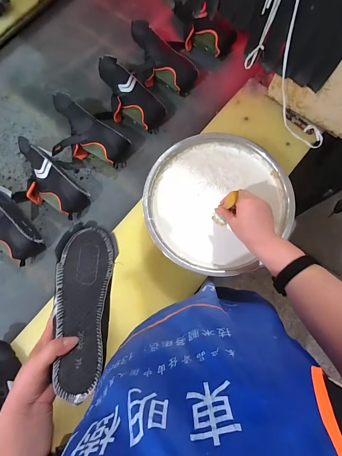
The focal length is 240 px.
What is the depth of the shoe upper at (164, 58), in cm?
76.9
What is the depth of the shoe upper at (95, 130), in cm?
70.0
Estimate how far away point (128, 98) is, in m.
0.702
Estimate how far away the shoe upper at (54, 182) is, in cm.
68.1
